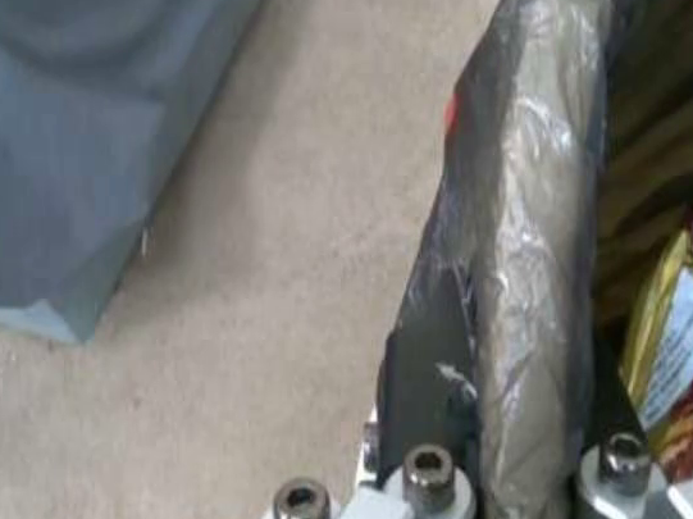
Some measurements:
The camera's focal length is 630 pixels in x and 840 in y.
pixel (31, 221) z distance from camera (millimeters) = 448
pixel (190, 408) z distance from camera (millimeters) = 560
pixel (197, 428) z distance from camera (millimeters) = 549
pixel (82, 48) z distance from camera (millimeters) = 469
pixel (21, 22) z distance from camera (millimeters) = 423
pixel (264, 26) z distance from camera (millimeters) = 775
